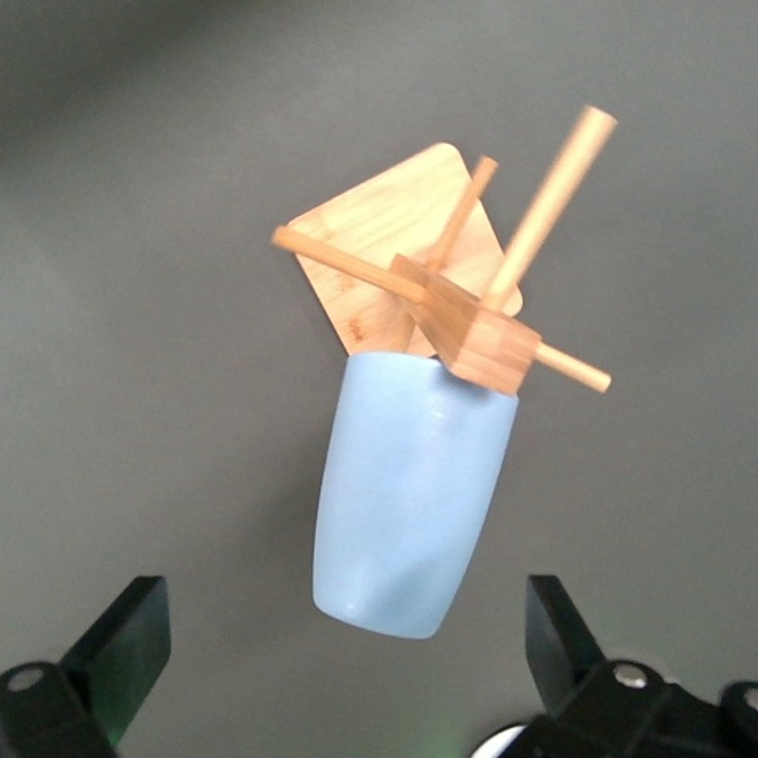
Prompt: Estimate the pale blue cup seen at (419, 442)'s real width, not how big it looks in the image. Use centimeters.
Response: Around 7.2 cm.

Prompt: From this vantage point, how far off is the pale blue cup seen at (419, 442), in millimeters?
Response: Around 245 mm.

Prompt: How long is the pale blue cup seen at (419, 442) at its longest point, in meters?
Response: Around 0.114 m.

